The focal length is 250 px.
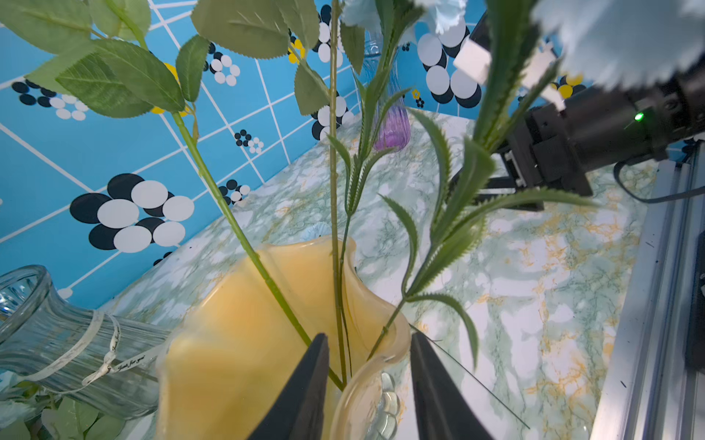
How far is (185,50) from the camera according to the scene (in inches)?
7.00

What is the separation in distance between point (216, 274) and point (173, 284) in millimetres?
91

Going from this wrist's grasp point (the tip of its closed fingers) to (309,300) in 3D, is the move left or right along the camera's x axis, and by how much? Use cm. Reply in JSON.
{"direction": "left", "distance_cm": 4.5}

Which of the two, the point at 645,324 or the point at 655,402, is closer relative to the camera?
the point at 655,402

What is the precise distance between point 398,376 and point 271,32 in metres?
0.360

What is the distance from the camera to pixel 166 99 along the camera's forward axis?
0.173 meters

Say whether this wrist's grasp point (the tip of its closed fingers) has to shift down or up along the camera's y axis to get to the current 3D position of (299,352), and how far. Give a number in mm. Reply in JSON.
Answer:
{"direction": "down", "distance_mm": 71}

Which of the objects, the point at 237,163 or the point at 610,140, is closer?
the point at 610,140

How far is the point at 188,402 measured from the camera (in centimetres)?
13.7

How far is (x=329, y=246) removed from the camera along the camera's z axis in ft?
0.604

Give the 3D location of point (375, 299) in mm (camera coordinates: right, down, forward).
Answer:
(7, 52, 147)

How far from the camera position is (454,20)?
12.8cm

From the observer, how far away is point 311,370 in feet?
0.239

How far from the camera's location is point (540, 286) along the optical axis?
0.345 m

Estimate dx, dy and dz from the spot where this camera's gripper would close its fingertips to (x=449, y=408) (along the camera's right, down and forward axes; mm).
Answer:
(21, -3, -34)

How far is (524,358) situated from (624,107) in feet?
0.878

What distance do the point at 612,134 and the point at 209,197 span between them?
2.230 feet

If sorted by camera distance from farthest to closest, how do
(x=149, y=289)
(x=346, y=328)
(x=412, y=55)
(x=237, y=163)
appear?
(x=412, y=55) > (x=237, y=163) > (x=149, y=289) > (x=346, y=328)

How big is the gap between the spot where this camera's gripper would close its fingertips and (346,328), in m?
0.122

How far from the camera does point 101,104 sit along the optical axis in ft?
0.568

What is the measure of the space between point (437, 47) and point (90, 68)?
0.708 metres

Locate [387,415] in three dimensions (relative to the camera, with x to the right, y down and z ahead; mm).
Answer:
(27, 227, 286)

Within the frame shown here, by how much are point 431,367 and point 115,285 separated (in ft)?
2.269

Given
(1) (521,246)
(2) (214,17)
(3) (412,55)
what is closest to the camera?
(2) (214,17)

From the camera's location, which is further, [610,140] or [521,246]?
[521,246]

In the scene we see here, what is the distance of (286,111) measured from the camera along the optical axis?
2.141ft

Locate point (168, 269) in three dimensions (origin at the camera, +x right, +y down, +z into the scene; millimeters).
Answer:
(-414, 124, 520)
